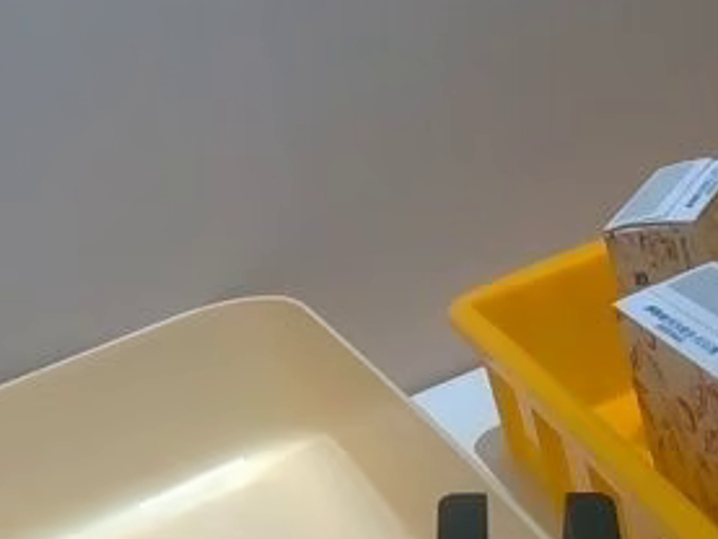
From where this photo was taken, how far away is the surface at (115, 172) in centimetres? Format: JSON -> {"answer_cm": 45.4}
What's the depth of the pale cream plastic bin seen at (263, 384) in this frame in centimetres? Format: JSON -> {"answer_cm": 48.0}
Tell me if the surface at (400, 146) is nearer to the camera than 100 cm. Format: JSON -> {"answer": true}
